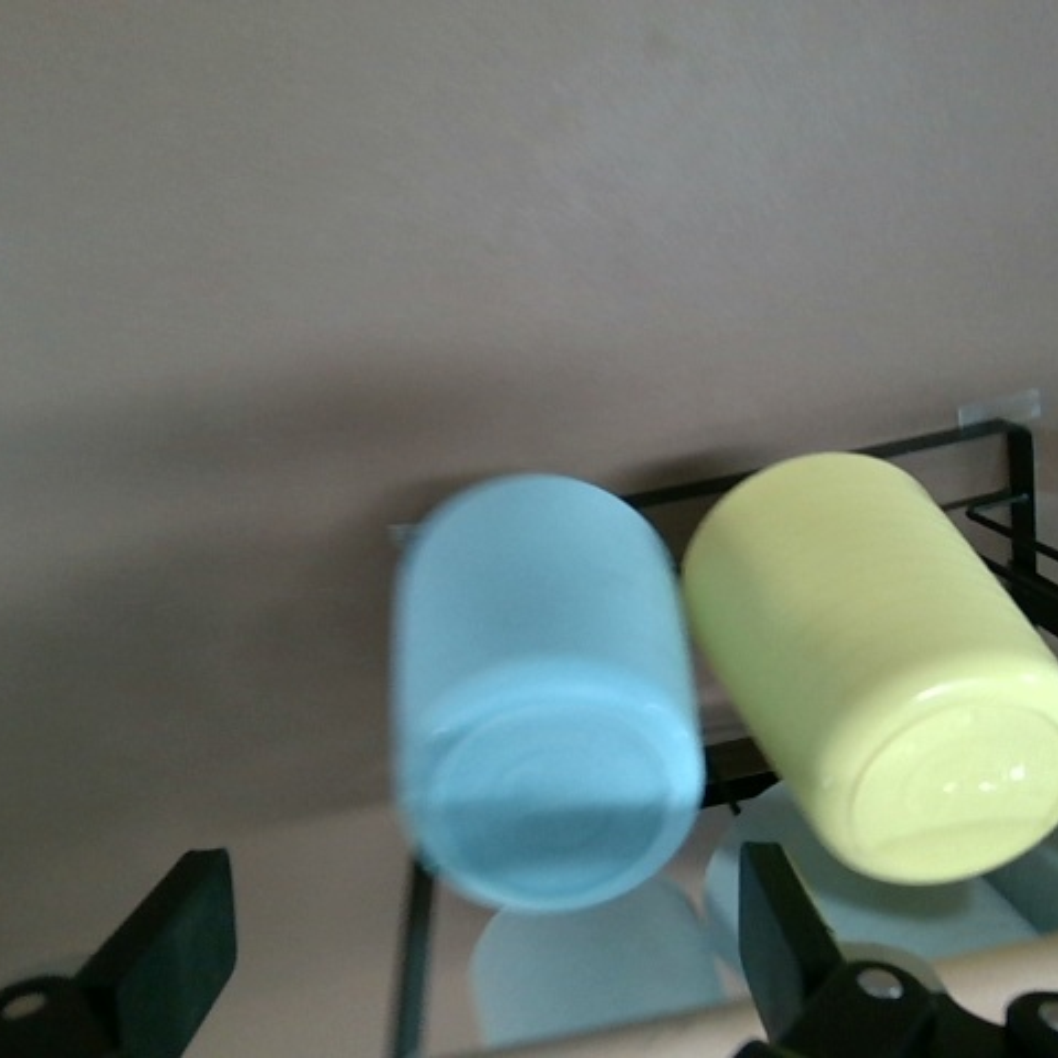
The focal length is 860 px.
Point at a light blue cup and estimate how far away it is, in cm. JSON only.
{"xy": [538, 704], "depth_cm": 17.1}
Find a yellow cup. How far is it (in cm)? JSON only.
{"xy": [882, 662], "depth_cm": 16.3}
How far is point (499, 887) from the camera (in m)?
0.183
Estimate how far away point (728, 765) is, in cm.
34.1
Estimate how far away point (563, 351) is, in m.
0.293
